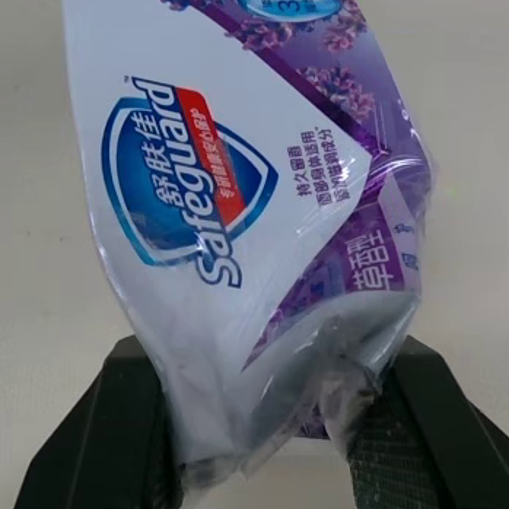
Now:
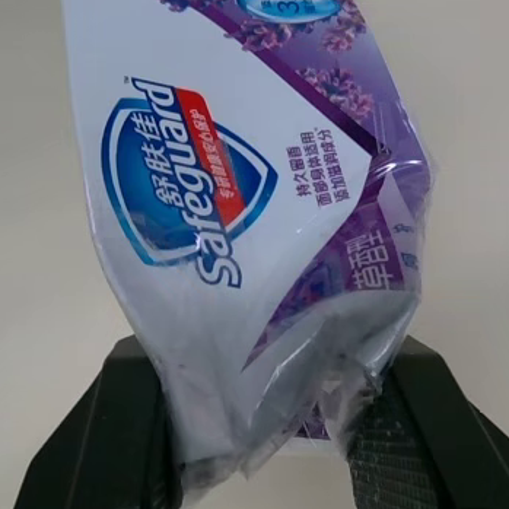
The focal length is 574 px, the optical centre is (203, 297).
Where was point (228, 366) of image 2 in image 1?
moved
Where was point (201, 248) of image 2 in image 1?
moved
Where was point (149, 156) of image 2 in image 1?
moved
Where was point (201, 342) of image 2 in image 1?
moved
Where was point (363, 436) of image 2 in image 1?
on the gripper
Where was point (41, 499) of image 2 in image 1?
on the gripper
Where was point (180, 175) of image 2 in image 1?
moved
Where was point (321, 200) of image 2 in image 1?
moved
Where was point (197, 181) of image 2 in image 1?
moved
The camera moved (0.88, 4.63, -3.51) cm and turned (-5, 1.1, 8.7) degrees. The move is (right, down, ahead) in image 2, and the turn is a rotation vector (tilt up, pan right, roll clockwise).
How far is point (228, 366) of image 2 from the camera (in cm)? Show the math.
Match in image 1: it moved, so can't triangulate
Estimated depth ≈ 7.3 cm
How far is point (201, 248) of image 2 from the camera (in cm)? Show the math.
Match in image 1: it moved, so can't triangulate
Estimated depth ≈ 7.9 cm
